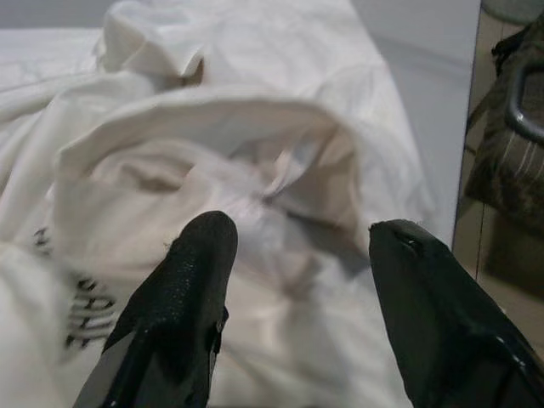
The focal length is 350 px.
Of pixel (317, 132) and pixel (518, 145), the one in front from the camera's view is pixel (317, 132).
